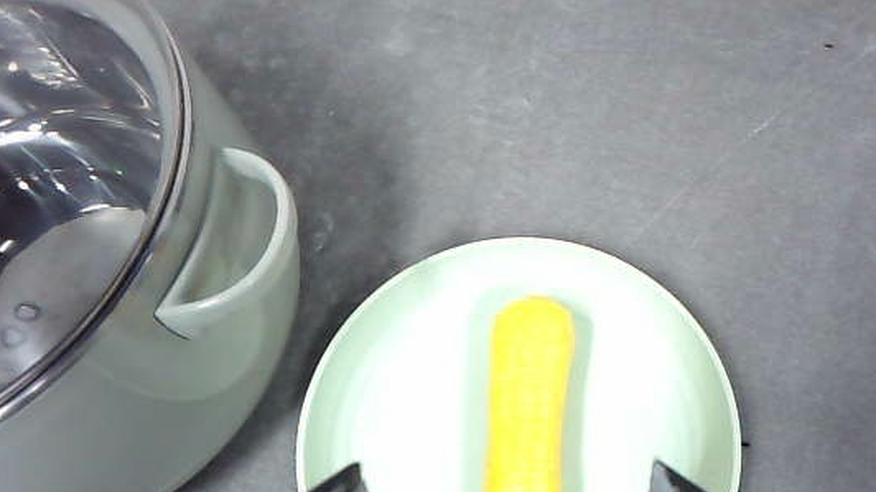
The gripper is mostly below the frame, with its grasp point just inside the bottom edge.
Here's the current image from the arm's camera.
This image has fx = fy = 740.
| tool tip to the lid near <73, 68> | 33 centimeters |
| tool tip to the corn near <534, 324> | 21 centimeters |
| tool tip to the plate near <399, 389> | 24 centimeters |
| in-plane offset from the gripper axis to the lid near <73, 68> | left by 20 centimeters and up by 6 centimeters |
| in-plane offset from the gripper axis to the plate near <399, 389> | left by 5 centimeters and down by 8 centimeters |
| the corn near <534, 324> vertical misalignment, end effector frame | down by 4 centimeters |
